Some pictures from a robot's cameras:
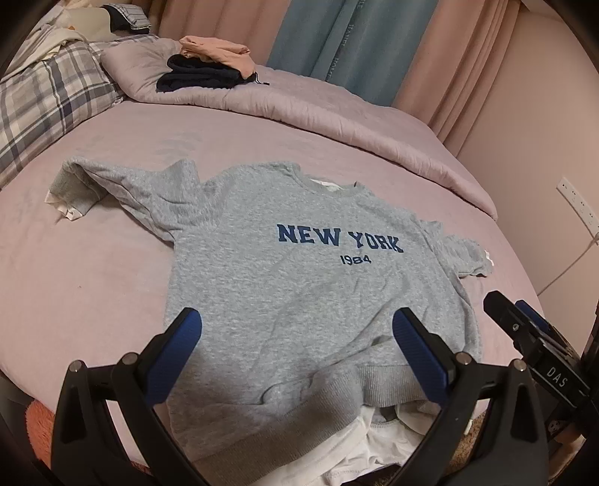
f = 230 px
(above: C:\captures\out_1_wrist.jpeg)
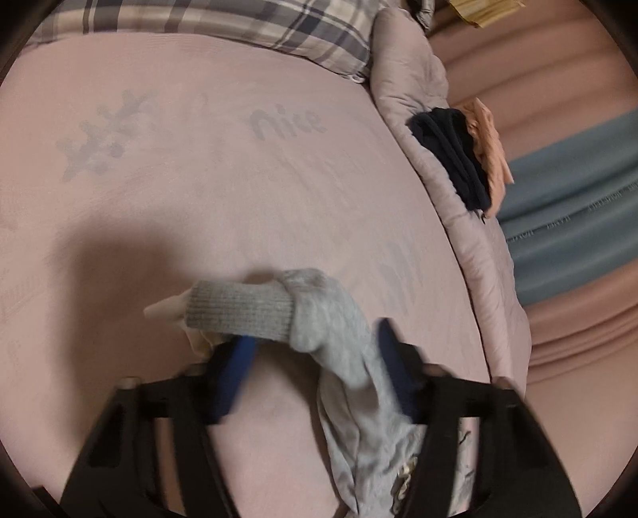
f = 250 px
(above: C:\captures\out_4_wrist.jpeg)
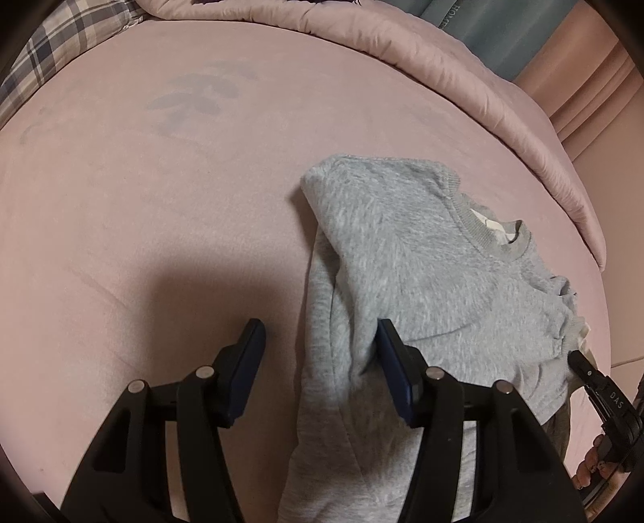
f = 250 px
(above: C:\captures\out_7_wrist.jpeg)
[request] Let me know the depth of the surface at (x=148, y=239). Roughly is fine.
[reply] The depth at the surface at (x=148, y=239) is 11 centimeters.
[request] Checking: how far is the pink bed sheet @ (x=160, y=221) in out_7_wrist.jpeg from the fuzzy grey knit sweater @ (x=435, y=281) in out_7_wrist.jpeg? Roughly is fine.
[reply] Taking depth into account, the pink bed sheet @ (x=160, y=221) in out_7_wrist.jpeg and the fuzzy grey knit sweater @ (x=435, y=281) in out_7_wrist.jpeg are 18 centimeters apart.
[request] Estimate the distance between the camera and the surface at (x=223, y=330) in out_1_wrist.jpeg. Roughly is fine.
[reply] The distance from the camera to the surface at (x=223, y=330) in out_1_wrist.jpeg is 19 centimeters.
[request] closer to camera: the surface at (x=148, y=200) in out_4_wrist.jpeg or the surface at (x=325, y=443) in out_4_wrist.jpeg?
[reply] Of the surface at (x=148, y=200) in out_4_wrist.jpeg and the surface at (x=325, y=443) in out_4_wrist.jpeg, the shallower in depth is the surface at (x=148, y=200) in out_4_wrist.jpeg.
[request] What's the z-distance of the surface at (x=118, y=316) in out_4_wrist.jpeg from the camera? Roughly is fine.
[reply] Along the camera's viewing axis, the surface at (x=118, y=316) in out_4_wrist.jpeg is 10 centimeters out.
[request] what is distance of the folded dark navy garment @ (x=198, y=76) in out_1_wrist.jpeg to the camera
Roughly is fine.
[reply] The camera is separated from the folded dark navy garment @ (x=198, y=76) in out_1_wrist.jpeg by 51 centimeters.
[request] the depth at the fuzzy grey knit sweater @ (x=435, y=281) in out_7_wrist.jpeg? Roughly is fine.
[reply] As far as I can tell, the fuzzy grey knit sweater @ (x=435, y=281) in out_7_wrist.jpeg is 16 centimeters from the camera.
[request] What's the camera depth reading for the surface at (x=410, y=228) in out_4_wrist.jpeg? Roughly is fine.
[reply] Seen from the camera, the surface at (x=410, y=228) in out_4_wrist.jpeg lies at a depth of 37 centimeters.
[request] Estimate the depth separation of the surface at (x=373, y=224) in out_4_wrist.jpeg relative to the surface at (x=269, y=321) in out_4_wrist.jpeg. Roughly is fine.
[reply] The surface at (x=373, y=224) in out_4_wrist.jpeg sits deeper in the scene than the surface at (x=269, y=321) in out_4_wrist.jpeg, by 21 centimeters.
